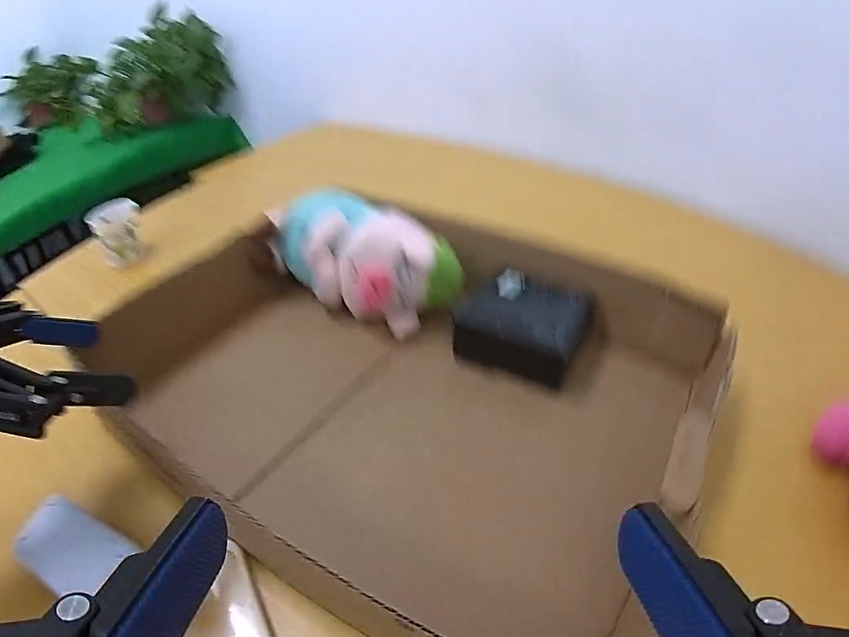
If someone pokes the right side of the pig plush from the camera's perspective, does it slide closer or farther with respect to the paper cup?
closer
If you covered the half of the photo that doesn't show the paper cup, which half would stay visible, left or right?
left
